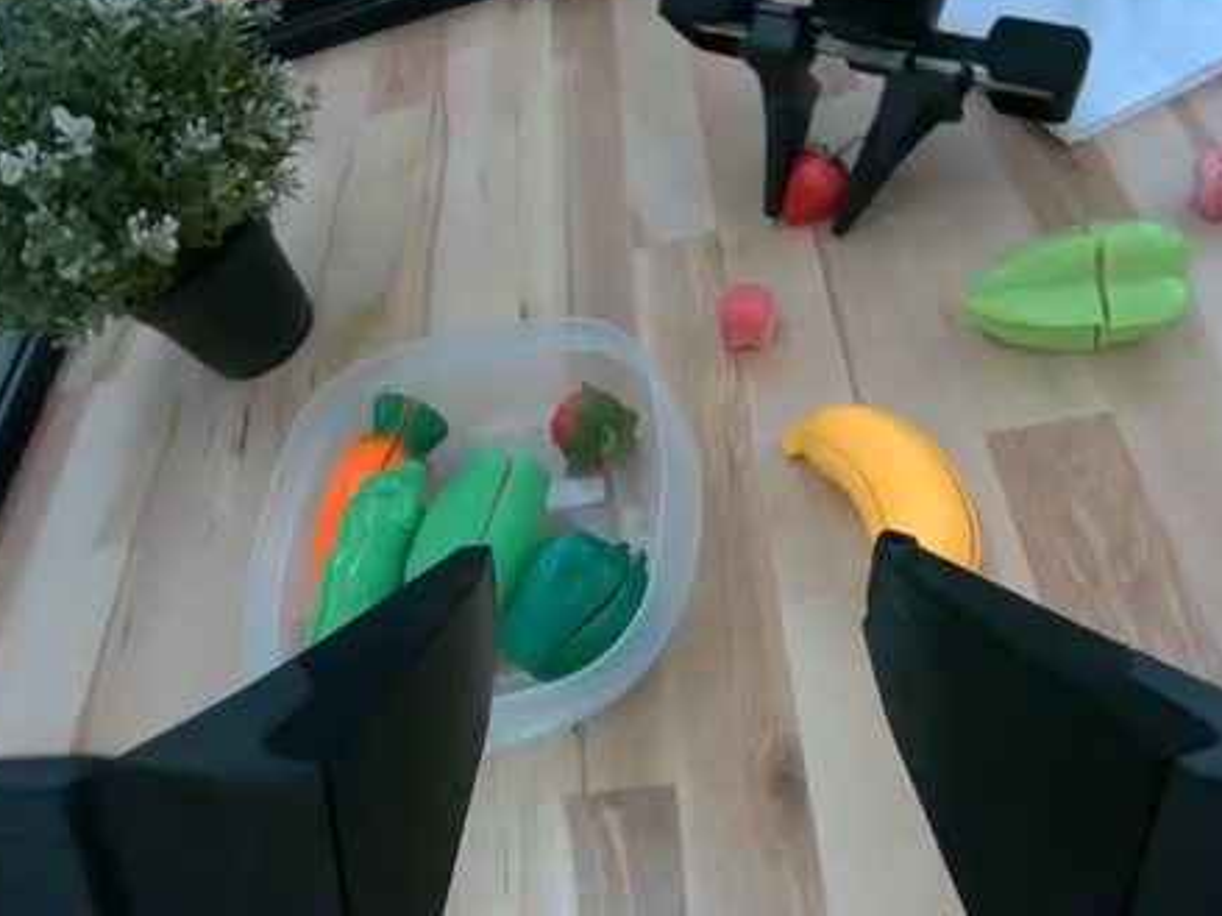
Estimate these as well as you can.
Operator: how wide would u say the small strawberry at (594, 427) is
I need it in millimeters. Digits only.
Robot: 31
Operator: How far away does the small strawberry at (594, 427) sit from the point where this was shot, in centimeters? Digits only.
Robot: 35.9
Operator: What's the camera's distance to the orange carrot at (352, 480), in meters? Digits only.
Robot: 0.364
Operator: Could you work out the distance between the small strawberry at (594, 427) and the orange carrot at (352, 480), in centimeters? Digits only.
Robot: 10.0
